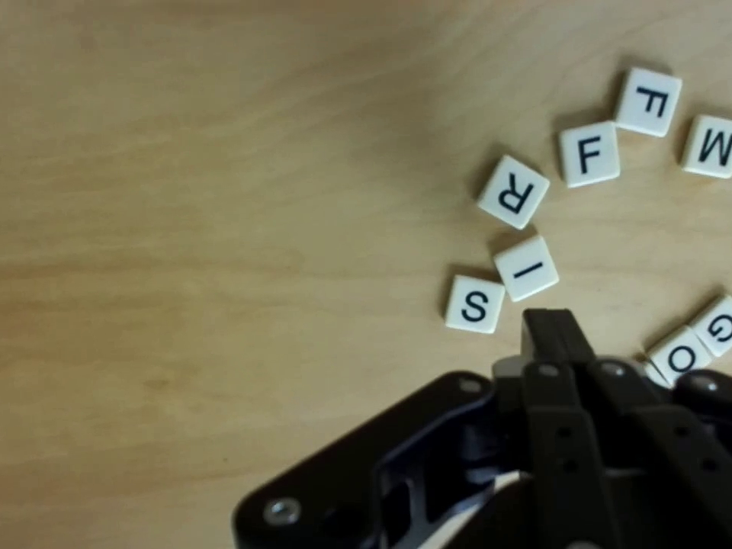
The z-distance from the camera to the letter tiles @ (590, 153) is 7.2 inches.
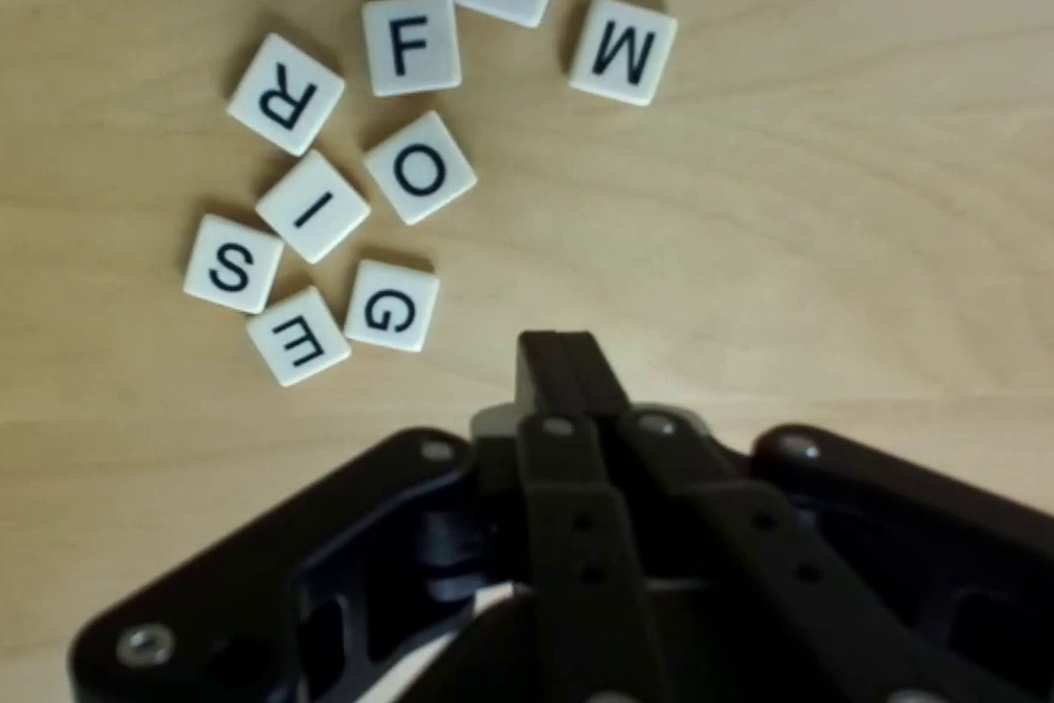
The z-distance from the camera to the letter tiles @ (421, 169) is 7.4 inches.
